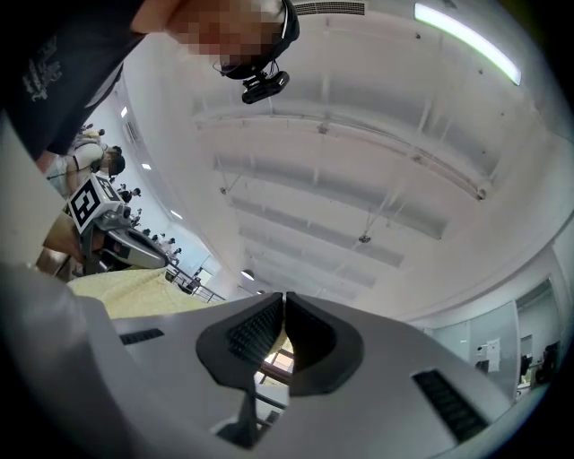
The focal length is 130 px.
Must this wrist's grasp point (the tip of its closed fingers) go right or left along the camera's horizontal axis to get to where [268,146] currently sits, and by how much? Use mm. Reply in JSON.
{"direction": "left", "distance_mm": 353}

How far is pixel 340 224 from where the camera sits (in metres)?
3.19

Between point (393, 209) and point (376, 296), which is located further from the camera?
point (376, 296)

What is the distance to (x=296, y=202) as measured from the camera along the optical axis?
3355mm

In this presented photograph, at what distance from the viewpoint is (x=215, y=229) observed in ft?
15.91

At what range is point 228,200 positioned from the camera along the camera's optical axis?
15.073 feet

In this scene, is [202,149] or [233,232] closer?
[202,149]

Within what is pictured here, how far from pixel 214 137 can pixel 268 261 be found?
531.7 centimetres

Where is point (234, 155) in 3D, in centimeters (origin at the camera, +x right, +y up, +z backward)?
(-131.8, 180.3, -313.0)

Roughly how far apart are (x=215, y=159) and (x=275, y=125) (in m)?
2.37

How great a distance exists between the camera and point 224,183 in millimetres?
4120

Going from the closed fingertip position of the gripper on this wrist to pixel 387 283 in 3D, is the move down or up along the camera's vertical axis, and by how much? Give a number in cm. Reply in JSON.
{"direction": "down", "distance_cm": 178.5}

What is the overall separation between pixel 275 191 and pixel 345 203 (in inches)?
68.61

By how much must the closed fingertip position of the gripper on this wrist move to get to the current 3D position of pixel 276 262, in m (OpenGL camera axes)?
(-0.408, -1.592, -5.844)

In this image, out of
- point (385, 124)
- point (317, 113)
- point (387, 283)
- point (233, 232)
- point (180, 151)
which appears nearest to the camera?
point (385, 124)

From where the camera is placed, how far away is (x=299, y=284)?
6.37 m

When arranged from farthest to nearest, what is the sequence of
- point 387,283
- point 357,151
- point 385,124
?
point 387,283
point 357,151
point 385,124

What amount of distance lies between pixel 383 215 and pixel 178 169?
4977 mm

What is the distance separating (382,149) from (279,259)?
5.12 m

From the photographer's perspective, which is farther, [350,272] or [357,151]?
[350,272]

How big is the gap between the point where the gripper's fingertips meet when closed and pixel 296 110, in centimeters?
244.1

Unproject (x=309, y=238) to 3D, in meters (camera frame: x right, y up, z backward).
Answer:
(0.742, -0.411, -4.139)

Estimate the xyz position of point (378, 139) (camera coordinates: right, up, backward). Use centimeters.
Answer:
(131.0, 121.7, -149.5)

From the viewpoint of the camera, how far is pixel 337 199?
2.60 metres

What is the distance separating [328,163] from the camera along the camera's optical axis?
7.548 ft

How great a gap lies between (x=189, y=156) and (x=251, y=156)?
1.76 meters

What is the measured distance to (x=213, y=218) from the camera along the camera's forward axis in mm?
4534
